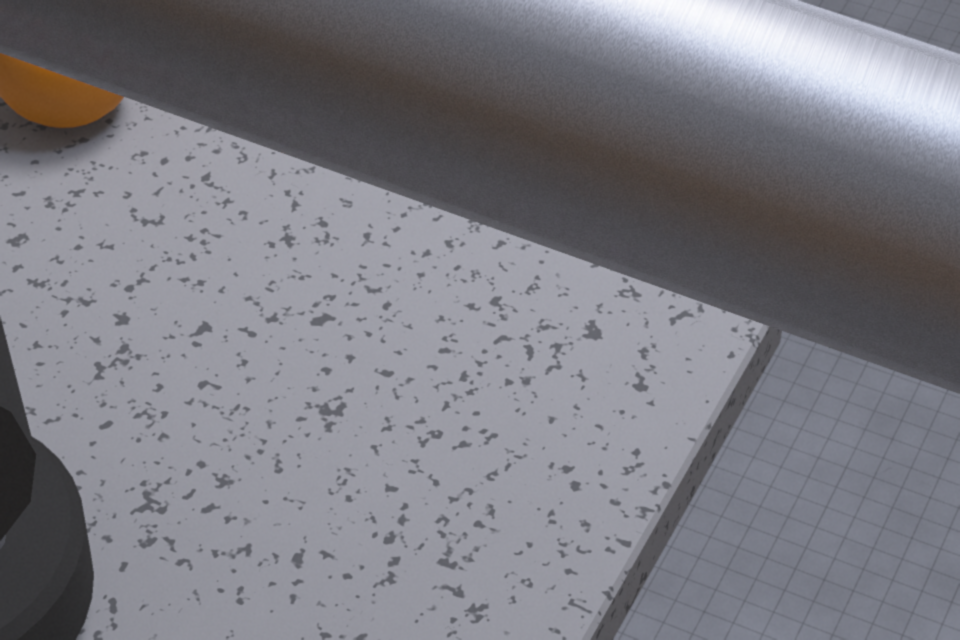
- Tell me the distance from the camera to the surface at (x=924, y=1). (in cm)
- ~211.3 cm
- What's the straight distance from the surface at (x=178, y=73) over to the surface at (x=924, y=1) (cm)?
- ~175.7 cm
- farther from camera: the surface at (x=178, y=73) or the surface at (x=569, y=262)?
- the surface at (x=569, y=262)
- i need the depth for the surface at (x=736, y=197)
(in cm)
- ~42.5 cm
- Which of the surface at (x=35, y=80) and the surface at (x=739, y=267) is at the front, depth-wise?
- the surface at (x=739, y=267)
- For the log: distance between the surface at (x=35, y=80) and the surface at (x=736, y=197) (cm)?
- ~48.0 cm
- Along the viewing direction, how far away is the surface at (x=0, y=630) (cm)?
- ~64.9 cm
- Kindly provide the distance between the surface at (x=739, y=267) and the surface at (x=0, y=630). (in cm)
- ~31.2 cm
